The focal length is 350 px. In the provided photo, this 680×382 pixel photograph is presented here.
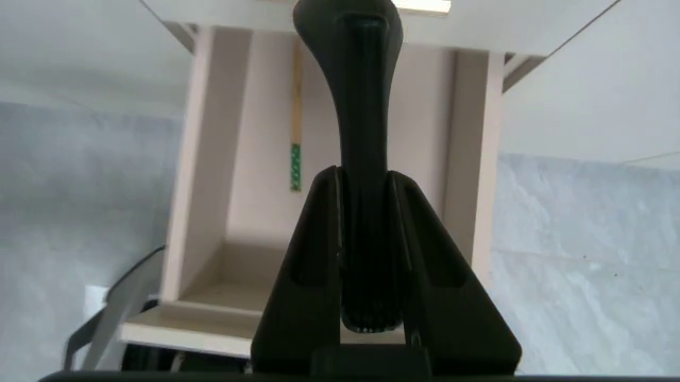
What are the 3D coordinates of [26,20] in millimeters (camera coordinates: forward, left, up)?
(405, 363, 196)

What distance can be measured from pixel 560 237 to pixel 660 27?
2.221 feet

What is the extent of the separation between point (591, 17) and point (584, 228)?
0.742 metres

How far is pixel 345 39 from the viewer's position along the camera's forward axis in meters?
0.132

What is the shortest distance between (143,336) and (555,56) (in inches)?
22.25

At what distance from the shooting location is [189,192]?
400 mm

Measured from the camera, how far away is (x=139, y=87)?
0.621 metres

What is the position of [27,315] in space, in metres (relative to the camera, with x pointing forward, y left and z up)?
(0.982, 0.880, -0.361)

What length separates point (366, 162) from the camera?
0.393 ft

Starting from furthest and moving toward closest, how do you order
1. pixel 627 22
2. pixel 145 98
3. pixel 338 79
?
pixel 145 98 → pixel 627 22 → pixel 338 79

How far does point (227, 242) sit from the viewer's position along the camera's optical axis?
53.1 centimetres

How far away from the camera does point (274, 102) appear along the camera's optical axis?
0.547m

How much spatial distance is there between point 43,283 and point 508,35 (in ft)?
4.146

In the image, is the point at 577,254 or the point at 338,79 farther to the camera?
the point at 577,254

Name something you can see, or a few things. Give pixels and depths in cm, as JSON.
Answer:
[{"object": "black utensil", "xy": [356, 73], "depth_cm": 13.1}, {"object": "drawer", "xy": [204, 159], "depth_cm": 42.7}]

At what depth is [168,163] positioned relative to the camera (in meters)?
0.975

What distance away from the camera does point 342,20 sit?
0.133 m
